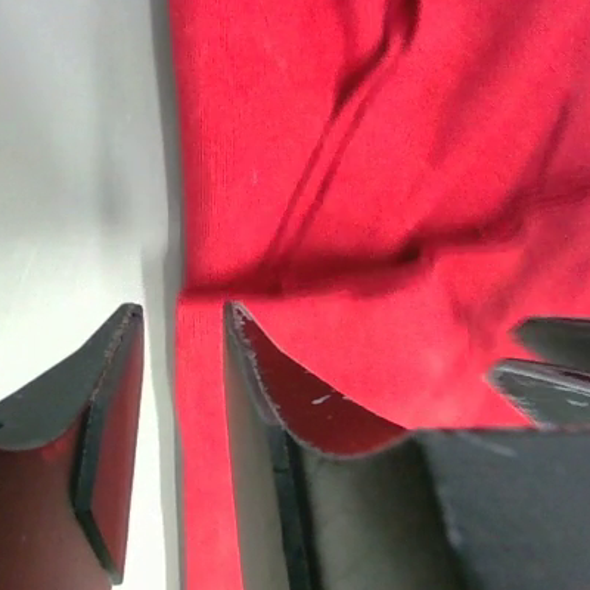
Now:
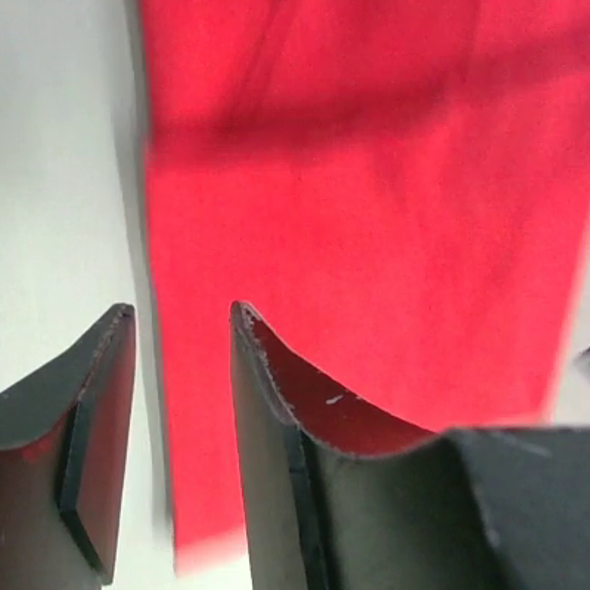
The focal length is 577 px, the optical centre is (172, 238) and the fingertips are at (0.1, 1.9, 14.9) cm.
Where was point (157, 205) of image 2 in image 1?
[182, 331]
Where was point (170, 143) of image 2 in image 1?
[201, 288]
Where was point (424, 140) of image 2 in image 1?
[479, 271]
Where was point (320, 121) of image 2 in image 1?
[361, 265]
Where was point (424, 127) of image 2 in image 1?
[481, 258]
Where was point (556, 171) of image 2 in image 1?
out of view
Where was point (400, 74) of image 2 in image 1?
[465, 204]
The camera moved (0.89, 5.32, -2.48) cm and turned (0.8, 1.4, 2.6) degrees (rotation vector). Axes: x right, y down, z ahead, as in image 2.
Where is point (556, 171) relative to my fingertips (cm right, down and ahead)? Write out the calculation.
Same point in image 1: out of view, so can't triangulate
Depth by eye: about 31.0 cm
Right of the camera: about 21.0 cm
Down from the camera: about -3.6 cm
From the fingertips = (right, down, depth) - fingertips = (21.0, -3.6, 31.0) - (0.1, 1.9, 14.9) = (20.9, -5.5, 16.1) cm
Between the fingers? no
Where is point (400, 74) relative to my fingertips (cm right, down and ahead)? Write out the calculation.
Same point in image 1: (465, 204)
Lens distortion: small
Corrected for the turn = (465, 204) rotated by (-0.8, -1.4, -2.6) degrees = (446, 200)
Shift in y = 200 - 74 = 126 px
Pixels from centre = 200 - 238 = -38 px
Depth = (focal length * move down - pixels from centre * move ahead) / shift = (577 * 5.32 - (-38) * (-2.48)) / 126 = (3069.64 - 94.24) / 126 = 2975.4 / 126 = 23.6 cm
Right of the camera = (x - centre x) * depth / focal length = (400 - 172) * 23.6 / 577 = 9.3 cm
Down from the camera = (y - centre y) * depth / focal length = (74 - 238) * 23.6 / 577 = -6.7 cm
From the fingertips = (right, down, depth) - fingertips = (9.3, -6.7, 23.6) - (0.1, 1.9, 14.9) = (9.2, -8.6, 8.7) cm
Between the fingers? no
